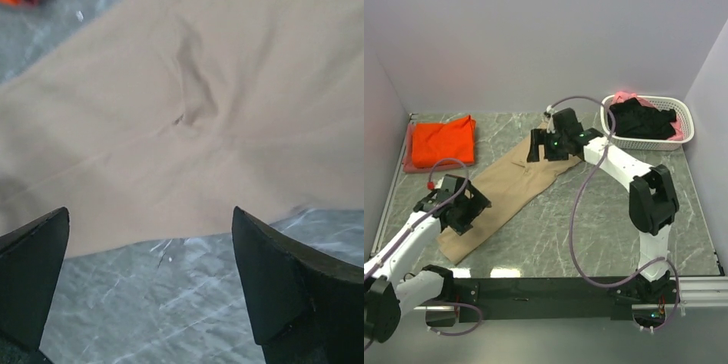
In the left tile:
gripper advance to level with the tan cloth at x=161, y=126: 13.0cm
